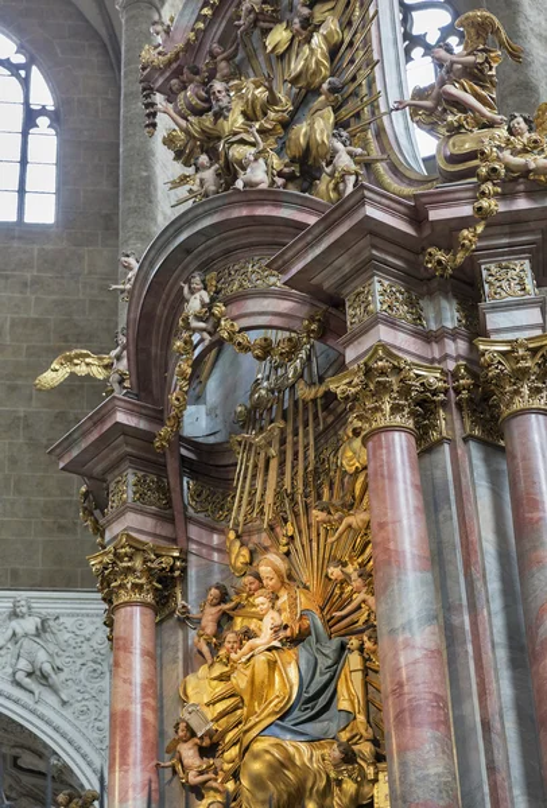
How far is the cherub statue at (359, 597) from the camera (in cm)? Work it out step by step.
Edge pixels: (364, 569), (334, 617)
Physical span ≈ 35.2 cm
Span in pixels = sqrt((364 - 334)^2 + (617 - 569)^2) = 57 px
Focal length ≈ 1480 px
Distance from the camera = focal length * physical span / span in pixels = 1480 * 35.2 / 57 = 914.0 cm
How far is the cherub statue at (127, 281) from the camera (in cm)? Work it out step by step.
Edge pixels: (133, 253), (119, 293)
Physical span ≈ 31.9 cm
Span in pixels = sqrt((133 - 119)^2 + (293 - 253)^2) = 42 px
Distance from the camera = focal length * physical span / span in pixels = 1480 * 31.9 / 42 = 1124.1 cm
